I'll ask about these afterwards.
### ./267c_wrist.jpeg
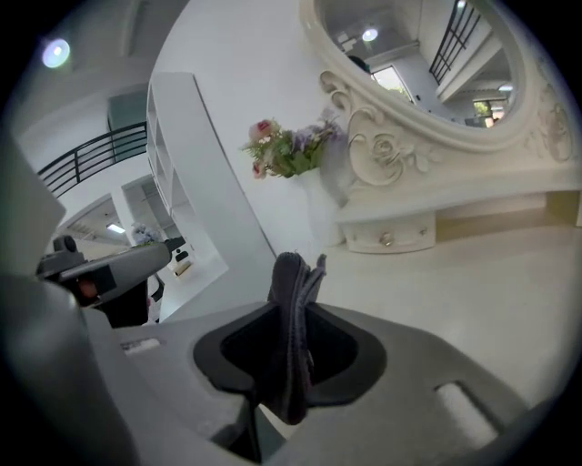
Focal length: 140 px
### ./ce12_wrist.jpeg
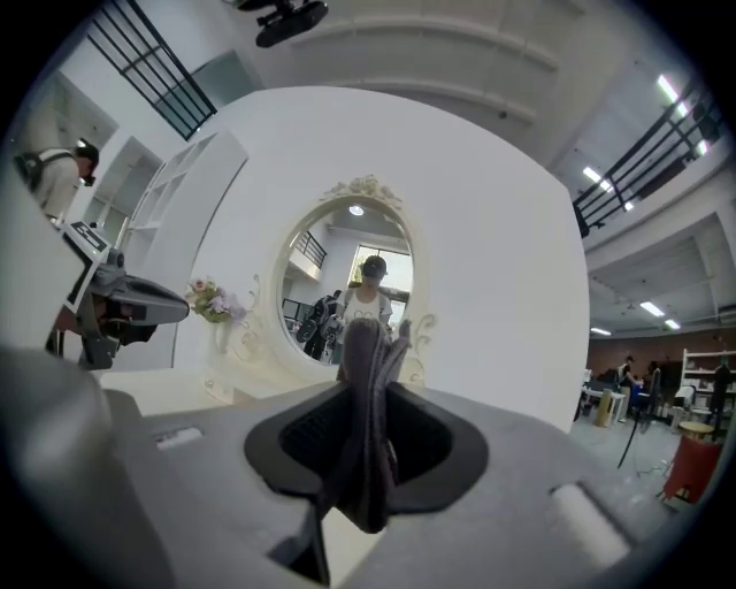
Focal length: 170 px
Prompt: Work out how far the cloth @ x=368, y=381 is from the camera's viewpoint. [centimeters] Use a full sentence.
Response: By my estimate, the cloth @ x=368, y=381 is 9.6 cm from the camera.

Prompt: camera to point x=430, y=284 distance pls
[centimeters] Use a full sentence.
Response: Point x=430, y=284 lies at roughly 48.8 cm from the camera.

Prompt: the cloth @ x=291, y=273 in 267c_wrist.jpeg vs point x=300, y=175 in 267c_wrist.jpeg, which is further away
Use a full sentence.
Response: Seen from the camera, of the cloth @ x=291, y=273 in 267c_wrist.jpeg and point x=300, y=175 in 267c_wrist.jpeg the further one is point x=300, y=175 in 267c_wrist.jpeg.

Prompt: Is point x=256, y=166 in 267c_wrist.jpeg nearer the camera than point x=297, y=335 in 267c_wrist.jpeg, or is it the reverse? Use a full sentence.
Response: Between point x=256, y=166 in 267c_wrist.jpeg and point x=297, y=335 in 267c_wrist.jpeg, the one more in the foreground is point x=297, y=335 in 267c_wrist.jpeg.

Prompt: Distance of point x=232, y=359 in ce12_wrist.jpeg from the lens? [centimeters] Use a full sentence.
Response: From where the picture was taken, point x=232, y=359 in ce12_wrist.jpeg is about 51.5 cm away.

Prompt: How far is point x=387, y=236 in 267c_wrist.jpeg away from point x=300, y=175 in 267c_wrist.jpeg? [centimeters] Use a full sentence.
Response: The distance separating point x=387, y=236 in 267c_wrist.jpeg and point x=300, y=175 in 267c_wrist.jpeg is roughly 23.7 cm.

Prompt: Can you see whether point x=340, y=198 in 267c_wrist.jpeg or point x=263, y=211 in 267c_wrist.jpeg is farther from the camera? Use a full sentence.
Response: As for point x=340, y=198 in 267c_wrist.jpeg and point x=263, y=211 in 267c_wrist.jpeg, the farther away is point x=263, y=211 in 267c_wrist.jpeg.

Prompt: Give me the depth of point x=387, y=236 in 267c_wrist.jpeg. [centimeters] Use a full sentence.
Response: The distance from the camera to point x=387, y=236 in 267c_wrist.jpeg comes out to 21.5 cm.

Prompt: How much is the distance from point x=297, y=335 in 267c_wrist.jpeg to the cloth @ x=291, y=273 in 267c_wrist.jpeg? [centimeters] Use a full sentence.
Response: The segment joining point x=297, y=335 in 267c_wrist.jpeg and the cloth @ x=291, y=273 in 267c_wrist.jpeg has a length of 4.7 cm.

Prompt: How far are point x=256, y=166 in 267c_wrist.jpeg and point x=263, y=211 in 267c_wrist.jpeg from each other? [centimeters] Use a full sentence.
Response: Point x=256, y=166 in 267c_wrist.jpeg and point x=263, y=211 in 267c_wrist.jpeg are 34.9 cm apart.

